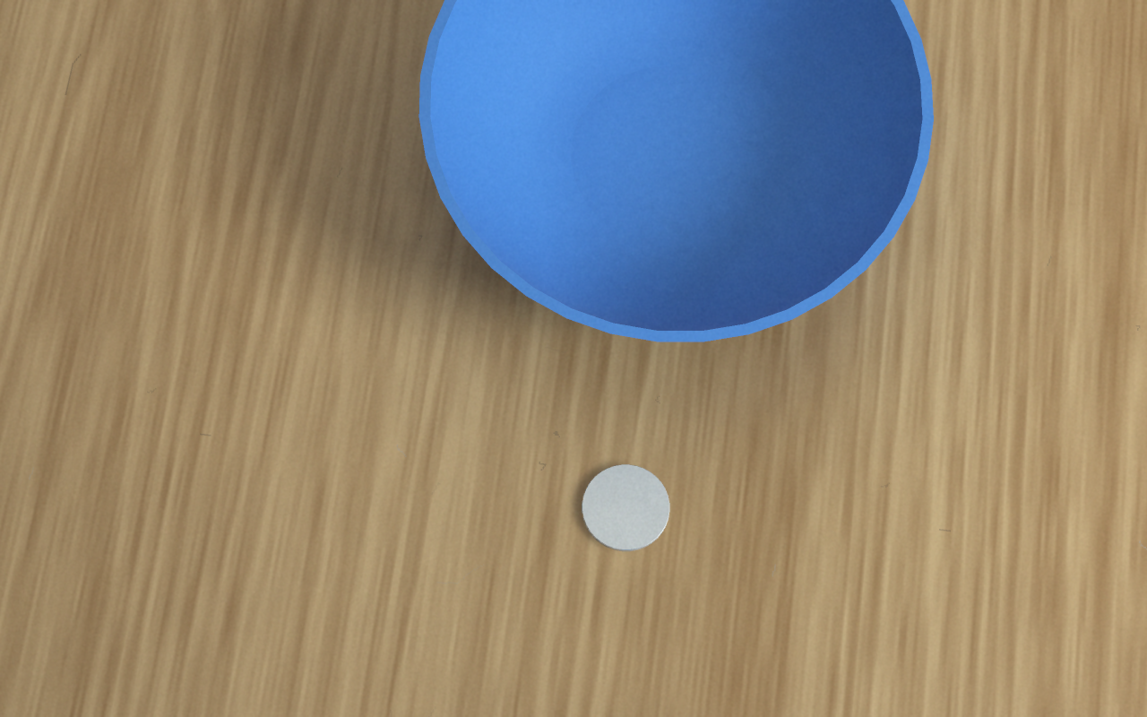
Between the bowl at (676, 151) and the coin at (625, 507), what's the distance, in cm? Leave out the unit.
10.5
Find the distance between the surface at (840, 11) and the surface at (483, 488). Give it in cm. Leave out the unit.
16.6
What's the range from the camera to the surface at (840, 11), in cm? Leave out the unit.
55.5
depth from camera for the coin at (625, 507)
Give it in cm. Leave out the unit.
53.6
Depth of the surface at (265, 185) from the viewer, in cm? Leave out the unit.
56.6
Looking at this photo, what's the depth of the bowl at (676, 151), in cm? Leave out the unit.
56.6
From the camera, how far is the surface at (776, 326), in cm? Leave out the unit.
55.4
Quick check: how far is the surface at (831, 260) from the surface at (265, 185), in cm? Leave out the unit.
16.2
